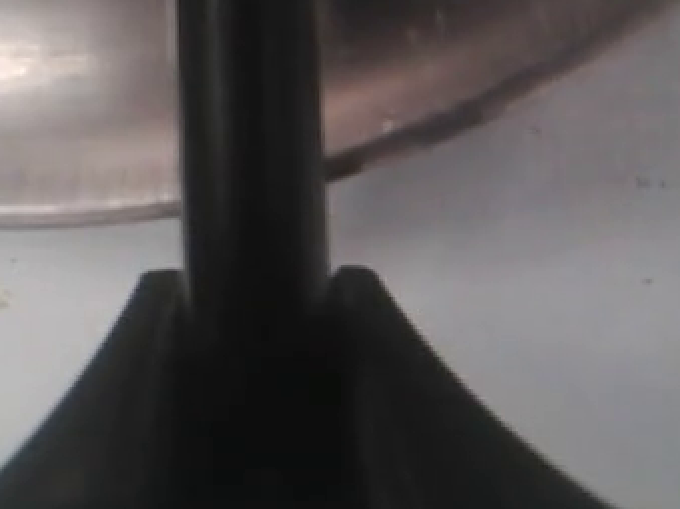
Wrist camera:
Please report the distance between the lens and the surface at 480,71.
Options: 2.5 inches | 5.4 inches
5.4 inches

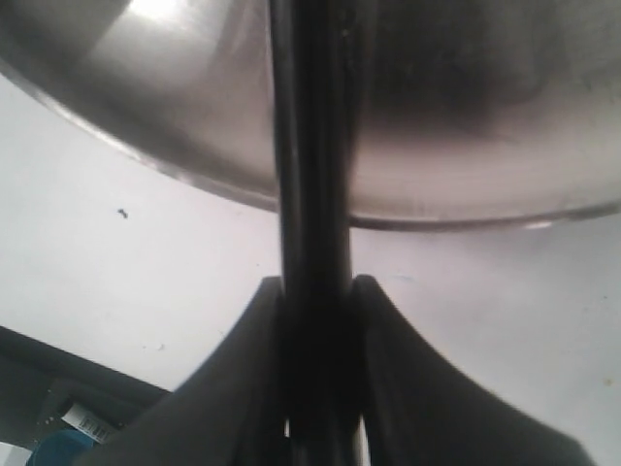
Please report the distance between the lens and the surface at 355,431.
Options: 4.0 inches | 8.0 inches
4.0 inches

